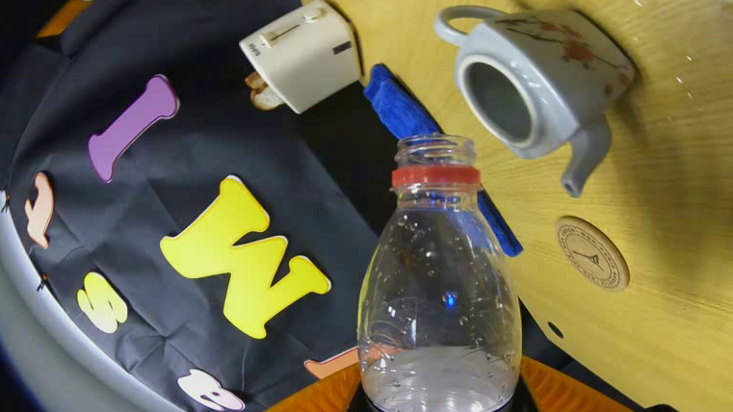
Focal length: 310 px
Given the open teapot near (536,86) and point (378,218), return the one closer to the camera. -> Closer: the open teapot near (536,86)
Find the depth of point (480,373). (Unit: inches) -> 3.0 in, roughly.
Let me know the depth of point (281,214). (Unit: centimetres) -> Close to 61.3 cm.
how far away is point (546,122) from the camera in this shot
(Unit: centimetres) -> Roughly 8.2 cm from the viewpoint.
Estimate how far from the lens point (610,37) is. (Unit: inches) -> Estimated at 3.1 in.
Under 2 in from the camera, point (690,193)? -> No
